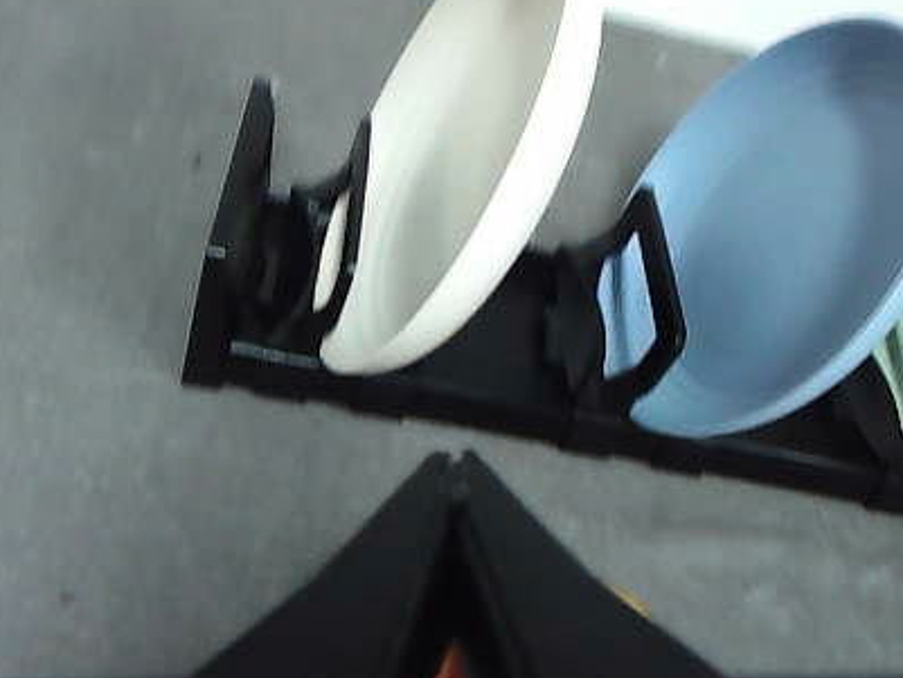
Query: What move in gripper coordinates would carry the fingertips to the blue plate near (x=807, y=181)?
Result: right by 15.7 cm, down by 4.8 cm, forward by 33.6 cm
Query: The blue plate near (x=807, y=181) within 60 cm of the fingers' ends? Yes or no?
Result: yes
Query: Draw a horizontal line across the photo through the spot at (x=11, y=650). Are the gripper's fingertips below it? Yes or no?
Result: no
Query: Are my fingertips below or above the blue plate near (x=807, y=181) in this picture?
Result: below
